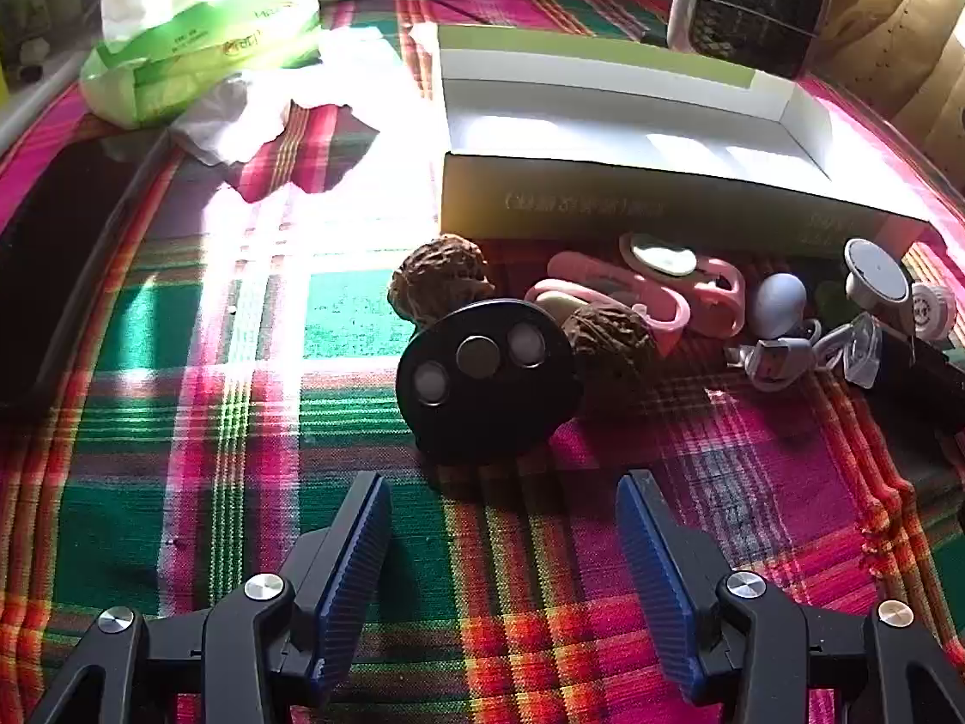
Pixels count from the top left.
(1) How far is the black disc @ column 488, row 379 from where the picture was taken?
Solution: 0.132 m
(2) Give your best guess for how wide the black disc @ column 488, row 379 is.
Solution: 0.047 m
